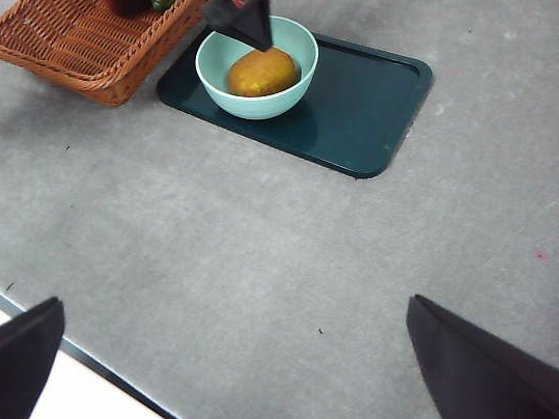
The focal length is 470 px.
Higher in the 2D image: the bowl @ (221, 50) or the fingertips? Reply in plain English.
In the 2D image, the bowl @ (221, 50) appears higher than the fingertips.

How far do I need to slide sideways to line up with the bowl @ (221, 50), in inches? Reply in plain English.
The lateral move that lines the hand up with the bowl @ (221, 50) is 0.6 inches left.

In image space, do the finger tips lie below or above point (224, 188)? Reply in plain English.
The finger tips appear below point (224, 188) in the picture.

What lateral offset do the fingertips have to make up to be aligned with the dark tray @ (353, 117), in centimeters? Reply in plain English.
The off-center distance of the dark tray @ (353, 117) from the gripper centerline is 11.9 centimeters right.

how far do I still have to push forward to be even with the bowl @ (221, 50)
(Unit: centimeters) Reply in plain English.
To be level with the bowl @ (221, 50), the gripper must still advance 40.9 centimeters.

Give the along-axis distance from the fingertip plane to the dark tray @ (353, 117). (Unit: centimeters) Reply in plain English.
For the fingertips to be even with the dark tray @ (353, 117), the arm must advance 36.7 centimeters.

